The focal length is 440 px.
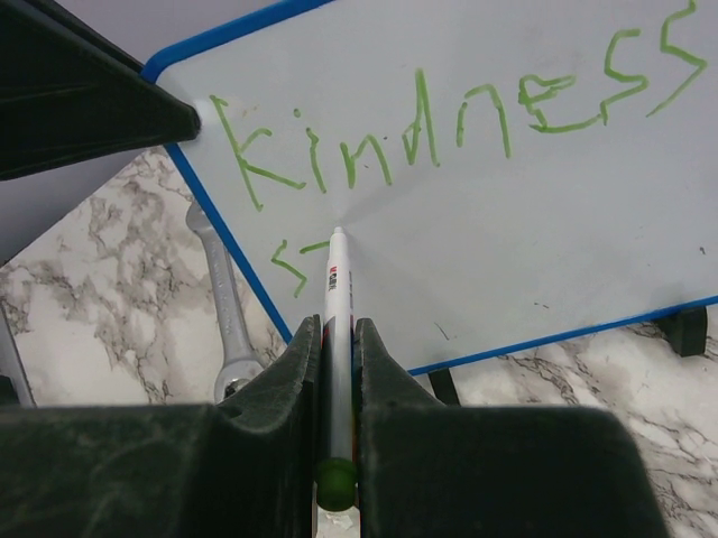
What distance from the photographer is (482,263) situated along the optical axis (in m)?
0.225

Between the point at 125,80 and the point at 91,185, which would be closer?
the point at 125,80

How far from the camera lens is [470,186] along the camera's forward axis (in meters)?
0.198

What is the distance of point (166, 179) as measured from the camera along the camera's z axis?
46.7 cm

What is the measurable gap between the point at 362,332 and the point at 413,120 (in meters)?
0.095

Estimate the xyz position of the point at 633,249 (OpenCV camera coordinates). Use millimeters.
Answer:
(138, -12, 223)

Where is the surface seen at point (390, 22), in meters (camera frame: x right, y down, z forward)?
(0.010, -0.090, 0.158)

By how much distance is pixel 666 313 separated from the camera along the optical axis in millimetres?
251

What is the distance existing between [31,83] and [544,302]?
9.67 inches

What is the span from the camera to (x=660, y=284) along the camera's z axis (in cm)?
23.8

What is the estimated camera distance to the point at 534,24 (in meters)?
0.159

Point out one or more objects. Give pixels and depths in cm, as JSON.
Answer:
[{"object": "white marker", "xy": [337, 286], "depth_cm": 16.0}, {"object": "short stroke", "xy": [315, 246], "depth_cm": 21.4}, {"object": "wrench", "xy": [223, 304], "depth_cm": 36.0}]

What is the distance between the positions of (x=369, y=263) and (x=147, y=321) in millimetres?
254

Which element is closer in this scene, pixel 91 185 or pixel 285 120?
pixel 285 120

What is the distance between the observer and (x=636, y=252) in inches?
8.81

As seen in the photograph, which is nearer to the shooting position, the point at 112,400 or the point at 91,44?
the point at 91,44

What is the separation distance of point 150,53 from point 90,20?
0.208 feet

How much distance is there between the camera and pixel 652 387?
0.824 ft
